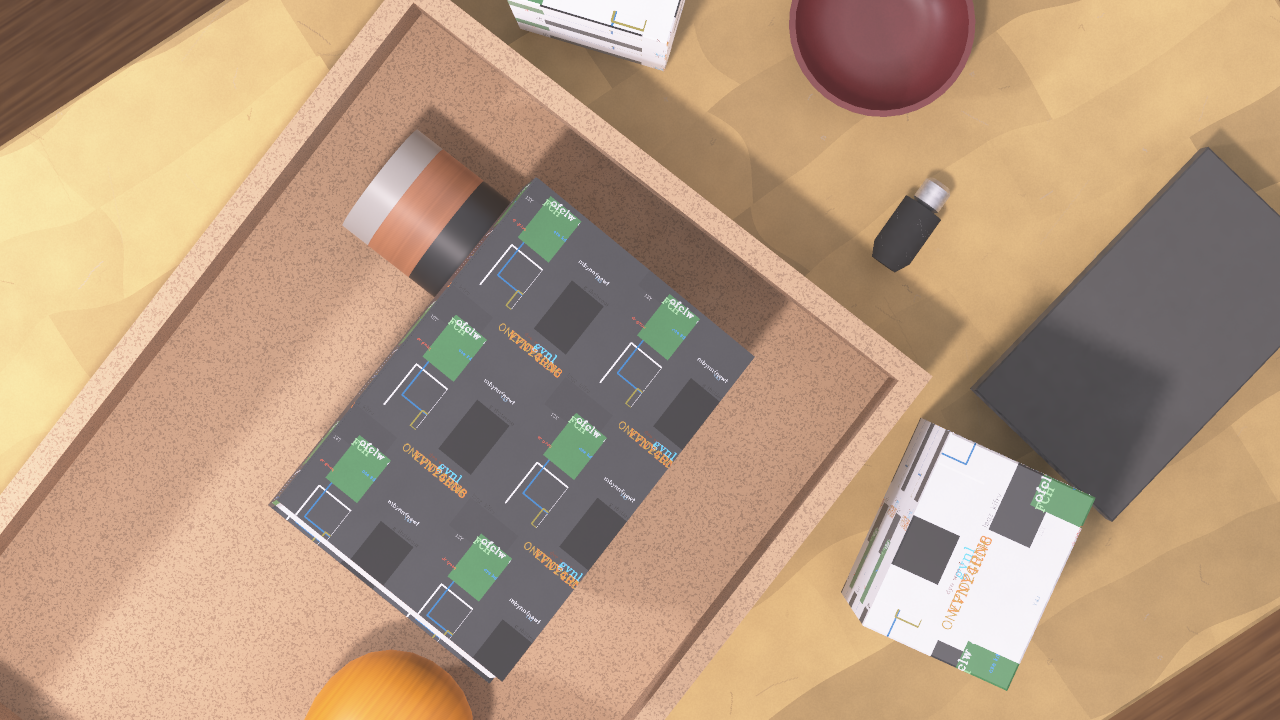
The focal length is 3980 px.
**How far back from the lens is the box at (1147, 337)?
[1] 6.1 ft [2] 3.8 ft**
1

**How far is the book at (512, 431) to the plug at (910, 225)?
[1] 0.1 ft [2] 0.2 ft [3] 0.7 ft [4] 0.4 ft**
3

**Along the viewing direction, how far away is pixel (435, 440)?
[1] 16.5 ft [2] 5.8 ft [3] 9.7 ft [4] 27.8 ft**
2

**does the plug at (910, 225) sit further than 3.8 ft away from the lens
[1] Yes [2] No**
1

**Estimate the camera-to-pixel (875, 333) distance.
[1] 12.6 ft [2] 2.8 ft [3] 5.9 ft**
3

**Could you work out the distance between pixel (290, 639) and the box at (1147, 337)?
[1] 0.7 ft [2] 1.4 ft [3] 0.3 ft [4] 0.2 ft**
2

